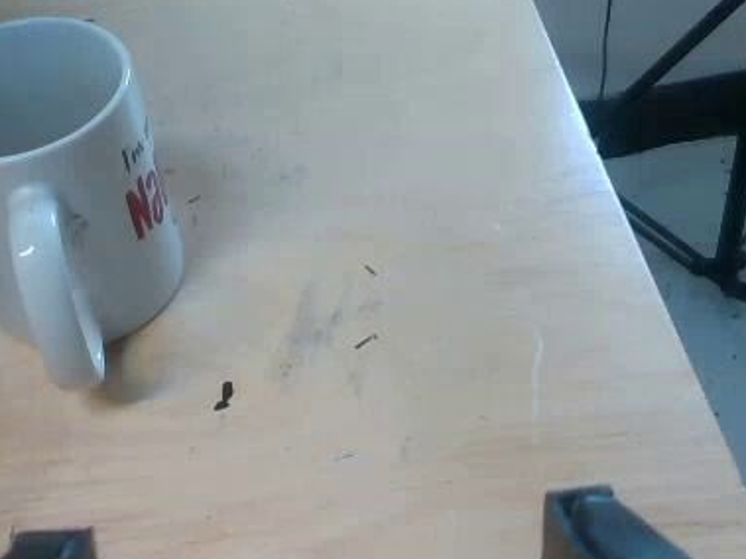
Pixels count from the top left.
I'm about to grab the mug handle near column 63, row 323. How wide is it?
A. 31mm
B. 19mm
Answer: B
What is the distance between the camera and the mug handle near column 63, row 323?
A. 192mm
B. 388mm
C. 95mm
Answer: B
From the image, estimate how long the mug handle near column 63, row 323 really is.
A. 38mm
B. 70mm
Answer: B
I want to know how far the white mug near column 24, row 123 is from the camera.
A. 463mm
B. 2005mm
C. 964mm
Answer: A
